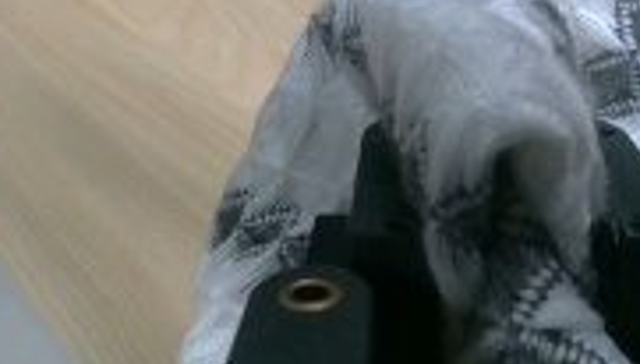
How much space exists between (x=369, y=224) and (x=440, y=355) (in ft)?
0.053

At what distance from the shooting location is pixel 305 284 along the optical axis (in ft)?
0.243

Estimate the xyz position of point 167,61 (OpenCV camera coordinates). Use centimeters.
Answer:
(-6.0, -4.9, 31.9)

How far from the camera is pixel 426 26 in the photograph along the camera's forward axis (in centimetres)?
8.0

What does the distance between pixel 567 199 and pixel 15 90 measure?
28.9 cm

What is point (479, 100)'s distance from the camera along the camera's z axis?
0.235 ft

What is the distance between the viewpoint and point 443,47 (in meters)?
0.077

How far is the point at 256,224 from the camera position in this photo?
0.100 meters

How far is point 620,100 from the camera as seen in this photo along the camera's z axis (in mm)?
108

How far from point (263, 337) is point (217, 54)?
10.32 inches

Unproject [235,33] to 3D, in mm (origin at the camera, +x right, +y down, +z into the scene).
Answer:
(-35, -63, 328)

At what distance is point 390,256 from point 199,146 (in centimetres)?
20.8

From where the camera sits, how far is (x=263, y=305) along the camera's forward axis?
0.071 meters

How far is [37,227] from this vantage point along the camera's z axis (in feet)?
0.860

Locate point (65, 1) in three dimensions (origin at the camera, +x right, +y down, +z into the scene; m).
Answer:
(-0.117, -0.085, 0.369)

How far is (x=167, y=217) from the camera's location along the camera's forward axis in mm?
256

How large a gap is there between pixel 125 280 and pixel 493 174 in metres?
0.184
